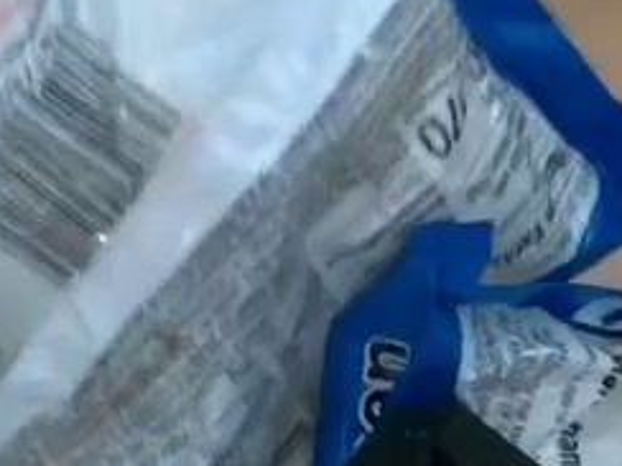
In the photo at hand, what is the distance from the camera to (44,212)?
0.387ft

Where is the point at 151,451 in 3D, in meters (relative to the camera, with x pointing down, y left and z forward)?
(0.031, 0.023, 0.116)

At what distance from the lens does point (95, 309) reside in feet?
0.383

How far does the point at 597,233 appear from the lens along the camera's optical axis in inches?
5.12

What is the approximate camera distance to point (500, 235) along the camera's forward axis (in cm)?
12.3

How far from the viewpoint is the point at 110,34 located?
11.8 cm

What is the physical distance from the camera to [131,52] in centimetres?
11.8

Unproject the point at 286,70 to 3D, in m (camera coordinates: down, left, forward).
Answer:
(-0.022, 0.003, 0.117)

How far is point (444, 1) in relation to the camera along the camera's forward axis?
0.122 meters

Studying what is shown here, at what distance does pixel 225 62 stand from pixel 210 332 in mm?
37

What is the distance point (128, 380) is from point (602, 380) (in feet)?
0.225

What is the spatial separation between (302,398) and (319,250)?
0.022 metres

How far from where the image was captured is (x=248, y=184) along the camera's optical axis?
11.6cm

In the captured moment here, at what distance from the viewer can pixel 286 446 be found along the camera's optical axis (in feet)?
0.392

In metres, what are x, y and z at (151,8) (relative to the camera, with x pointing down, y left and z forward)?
(-0.030, 0.022, 0.118)

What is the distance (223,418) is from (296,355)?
0.014 meters

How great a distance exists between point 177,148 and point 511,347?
5.4 centimetres
